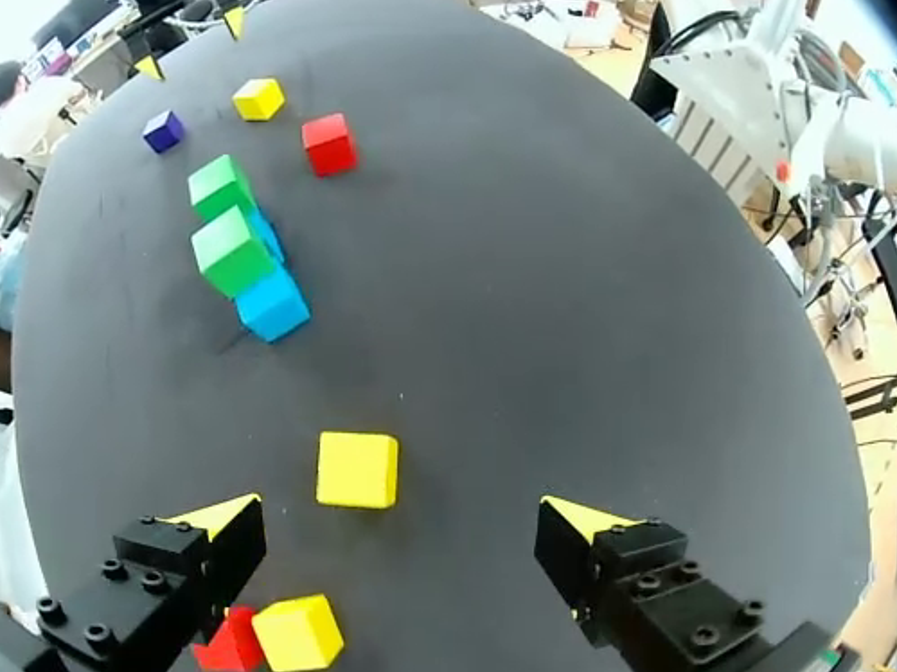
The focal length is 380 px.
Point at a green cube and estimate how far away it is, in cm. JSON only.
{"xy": [234, 257], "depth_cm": 16.5}
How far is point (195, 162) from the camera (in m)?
0.276
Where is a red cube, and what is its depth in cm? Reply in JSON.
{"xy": [328, 139], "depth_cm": 21.5}
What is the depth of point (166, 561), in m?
0.060
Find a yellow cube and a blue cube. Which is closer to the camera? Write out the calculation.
Yellow cube: at (355, 462), depth ≈ 15.8 cm
Blue cube: at (270, 309), depth ≈ 18.6 cm
Comparison: 15.8 < 18.6
Closer: yellow cube
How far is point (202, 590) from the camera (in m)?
0.065
